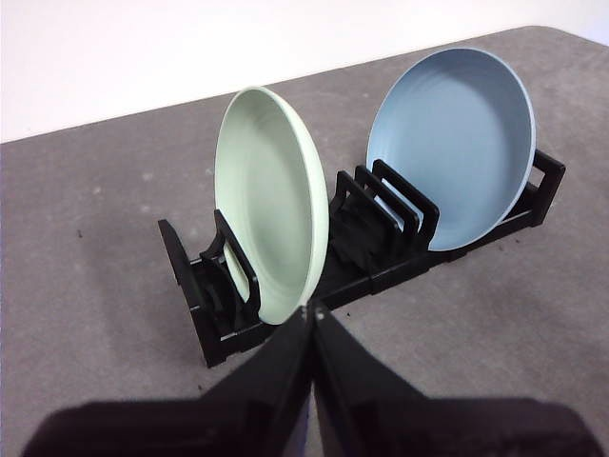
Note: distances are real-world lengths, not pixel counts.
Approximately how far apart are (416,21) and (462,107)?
54.5cm

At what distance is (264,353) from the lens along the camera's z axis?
0.10 meters

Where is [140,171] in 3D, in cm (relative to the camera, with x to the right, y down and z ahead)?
(-23.8, -8.0, 60.3)

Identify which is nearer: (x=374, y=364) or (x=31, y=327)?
(x=374, y=364)

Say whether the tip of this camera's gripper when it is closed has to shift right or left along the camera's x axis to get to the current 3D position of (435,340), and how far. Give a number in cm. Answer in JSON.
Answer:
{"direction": "right", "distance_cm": 11.1}

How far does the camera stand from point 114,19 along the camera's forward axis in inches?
25.44

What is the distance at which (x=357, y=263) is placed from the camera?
442mm

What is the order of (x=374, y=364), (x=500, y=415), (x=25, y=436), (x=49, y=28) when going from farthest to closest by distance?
(x=49, y=28)
(x=25, y=436)
(x=374, y=364)
(x=500, y=415)

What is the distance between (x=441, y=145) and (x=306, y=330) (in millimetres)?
402

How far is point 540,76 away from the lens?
80.9cm

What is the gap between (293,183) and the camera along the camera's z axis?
0.36 metres

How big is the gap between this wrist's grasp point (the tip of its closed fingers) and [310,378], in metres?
0.01

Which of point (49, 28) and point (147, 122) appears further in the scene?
point (147, 122)

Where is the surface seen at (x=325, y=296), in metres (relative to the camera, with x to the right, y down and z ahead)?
(0.013, 0.064, 0.409)

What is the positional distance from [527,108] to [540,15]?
850 millimetres

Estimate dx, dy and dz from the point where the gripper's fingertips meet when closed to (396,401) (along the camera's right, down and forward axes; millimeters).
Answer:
(10, -7, -66)

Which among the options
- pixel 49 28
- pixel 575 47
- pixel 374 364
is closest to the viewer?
pixel 374 364

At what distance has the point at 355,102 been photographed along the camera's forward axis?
2.453 feet

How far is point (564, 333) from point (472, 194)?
15.2cm

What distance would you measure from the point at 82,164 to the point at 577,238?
646 mm

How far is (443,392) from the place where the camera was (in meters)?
0.35

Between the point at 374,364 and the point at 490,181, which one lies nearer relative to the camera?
the point at 374,364

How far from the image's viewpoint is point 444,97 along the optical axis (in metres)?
0.46

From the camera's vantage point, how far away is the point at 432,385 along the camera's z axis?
35.9 cm

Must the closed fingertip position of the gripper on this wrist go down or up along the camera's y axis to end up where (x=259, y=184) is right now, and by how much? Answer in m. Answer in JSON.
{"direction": "up", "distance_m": 0.073}

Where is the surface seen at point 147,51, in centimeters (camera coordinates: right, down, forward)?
(-26.3, -28.3, 69.3)

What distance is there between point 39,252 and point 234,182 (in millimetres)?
242
